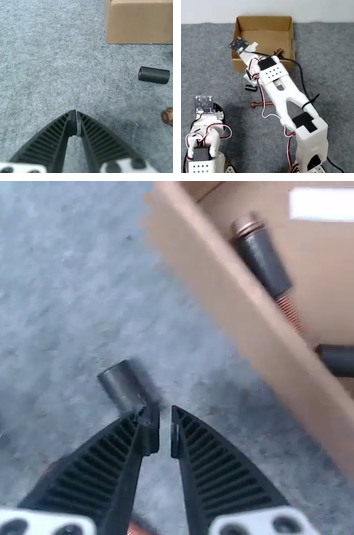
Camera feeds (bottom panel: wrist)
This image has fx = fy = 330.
How far does the spot at (137, 294) lie from the point of view of this shot in cm? Just the number. 18.7
How far away does the cardboard box at pixel (260, 343) sit from the point where this was shot in cm? Just the number. 15.8
i need the depth for the spot at (318, 209)
[cm] Just the number. 19.9
Determine whether the spot at (175, 217) or the spot at (34, 394) is closer to the camera. spot at (175, 217)
